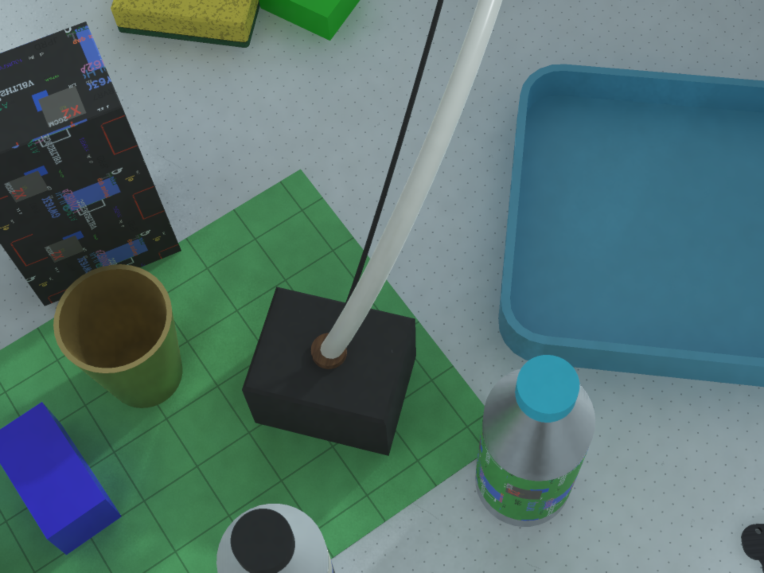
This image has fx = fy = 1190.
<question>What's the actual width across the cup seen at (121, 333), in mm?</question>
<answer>65</answer>
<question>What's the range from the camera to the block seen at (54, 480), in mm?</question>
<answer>684</answer>
